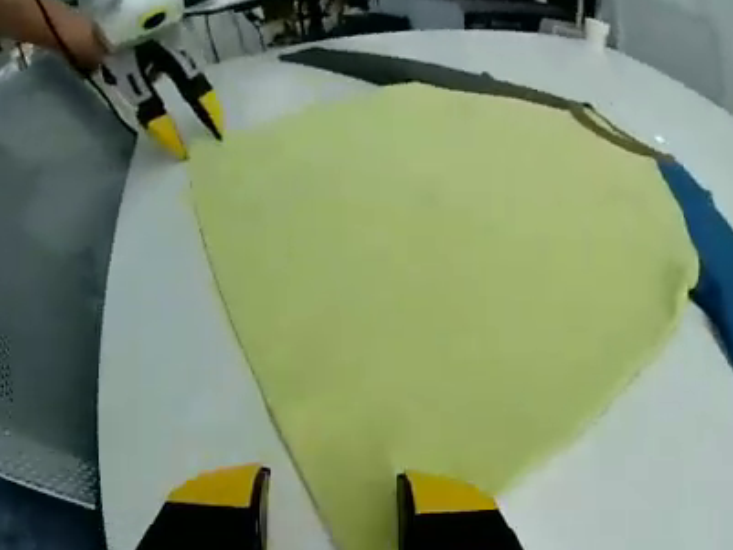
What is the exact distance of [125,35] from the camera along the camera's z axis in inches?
9.38

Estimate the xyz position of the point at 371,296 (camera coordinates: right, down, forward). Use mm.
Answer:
(3, 11, 189)

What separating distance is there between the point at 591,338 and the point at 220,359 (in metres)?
0.18

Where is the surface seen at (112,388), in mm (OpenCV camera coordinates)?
(-125, 55, 156)

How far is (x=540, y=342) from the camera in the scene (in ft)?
0.54

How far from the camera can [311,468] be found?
0.425ft

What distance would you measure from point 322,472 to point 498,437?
6.8 cm

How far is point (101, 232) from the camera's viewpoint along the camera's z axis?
0.26 metres

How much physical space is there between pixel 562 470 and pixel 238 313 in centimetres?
16.5

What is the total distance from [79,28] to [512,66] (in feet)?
1.88

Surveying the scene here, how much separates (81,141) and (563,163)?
1.441 ft

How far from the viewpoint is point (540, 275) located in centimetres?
19.5

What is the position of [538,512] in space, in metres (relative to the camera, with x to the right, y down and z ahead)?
(0.067, 0.086, 0.114)

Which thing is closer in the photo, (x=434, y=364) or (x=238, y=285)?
(x=434, y=364)

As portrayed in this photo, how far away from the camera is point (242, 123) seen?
1.216 feet

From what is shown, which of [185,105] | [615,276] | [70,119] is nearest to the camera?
[615,276]

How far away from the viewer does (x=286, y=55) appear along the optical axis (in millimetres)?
588

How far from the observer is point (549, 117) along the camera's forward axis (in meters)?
0.35

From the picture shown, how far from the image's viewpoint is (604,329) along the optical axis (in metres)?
0.17

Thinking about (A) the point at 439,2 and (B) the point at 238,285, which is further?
(A) the point at 439,2

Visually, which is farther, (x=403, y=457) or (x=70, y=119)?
(x=70, y=119)

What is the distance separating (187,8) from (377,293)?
90.8 cm

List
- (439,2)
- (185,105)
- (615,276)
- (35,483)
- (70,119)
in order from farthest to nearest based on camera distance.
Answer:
(439,2) > (185,105) > (70,119) > (615,276) > (35,483)
